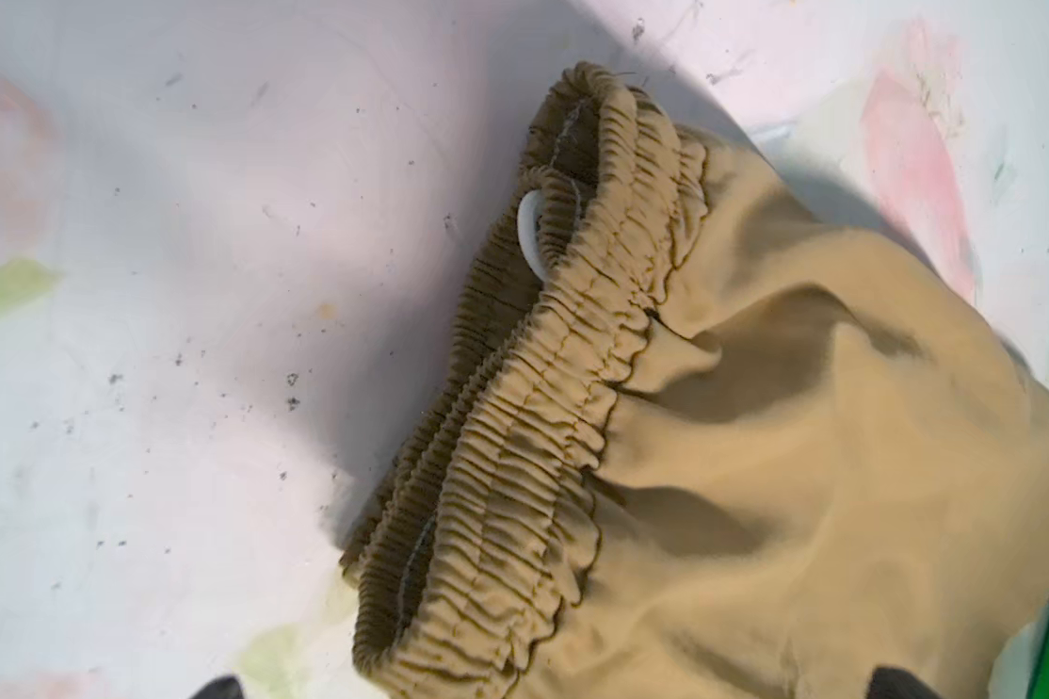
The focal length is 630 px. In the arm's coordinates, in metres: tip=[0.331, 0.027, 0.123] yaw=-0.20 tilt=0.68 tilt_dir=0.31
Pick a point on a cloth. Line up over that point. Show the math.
Cloth: pixel (732, 488)
Going straight down, the gripper lands at: (322, 460)
Offset right in the picture ≈ 0.116 m
Offset up in the picture ≈ -0.016 m
Picture right, in the arm's axes = (cos(yaw), sin(yaw)) = (cos(-0.20), sin(-0.20)) = (0.980, -0.199)
Picture up, in the arm's axes = (-sin(yaw), cos(yaw)) = (0.199, 0.980)
Move = offset right × picture right + offset up × picture up = 0.116 × (0.980, -0.199) + (-0.016) × (0.199, 0.980) = (0.110, -0.039) m
New position = tip + move = (0.331, 0.027) + (0.110, -0.039) = (0.441, -0.012) m
Distance to move = √(0.110² + (-0.039)²) = 0.117 m
Lined up before moving (within 0.02 m)? 0.117 ≥ 0.02, so no
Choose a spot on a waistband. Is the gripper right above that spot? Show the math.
Waistband: pixel (468, 559)
Going straight down, the gripper lands at: (322, 460)
Offset right in the picture ≈ 0.017 m
Offset up in the picture ≈ -0.010 m
Picture right, in the arm's axes = (cos(yaw), sin(yaw)) = (cos(-0.20), sin(-0.20)) = (0.980, -0.199)
Picture up, in the arm's axes = (-sin(yaw), cos(yaw)) = (0.199, 0.980)
Move = offset right × picture right + offset up × picture up = 0.017 × (0.980, -0.199) + (-0.010) × (0.199, 0.980) = (0.015, -0.013) m
New position = tip + move = (0.331, 0.027) + (0.015, -0.013) = (0.346, 0.014) m
Distance to move = √(0.015² + (-0.013)²) = 0.01985 m
Lined up (within 0.02 m)? 0.01985 < 0.02, so yes
